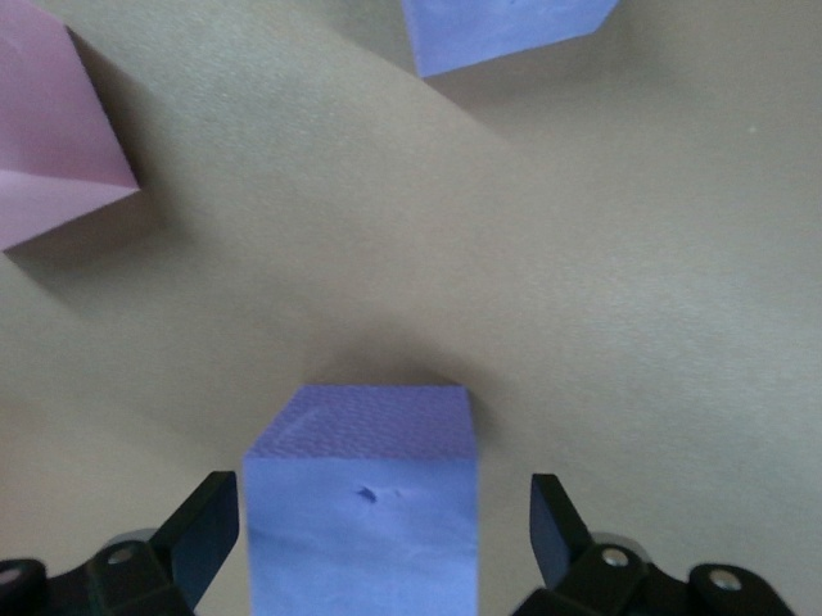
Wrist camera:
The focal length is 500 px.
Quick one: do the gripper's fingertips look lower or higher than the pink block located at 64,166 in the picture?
lower
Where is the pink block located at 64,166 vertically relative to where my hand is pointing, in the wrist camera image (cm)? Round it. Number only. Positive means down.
-11
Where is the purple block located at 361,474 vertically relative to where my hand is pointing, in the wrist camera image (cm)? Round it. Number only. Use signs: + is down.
-3
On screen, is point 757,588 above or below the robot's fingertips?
below
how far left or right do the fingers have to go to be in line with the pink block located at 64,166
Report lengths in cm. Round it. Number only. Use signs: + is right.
-9
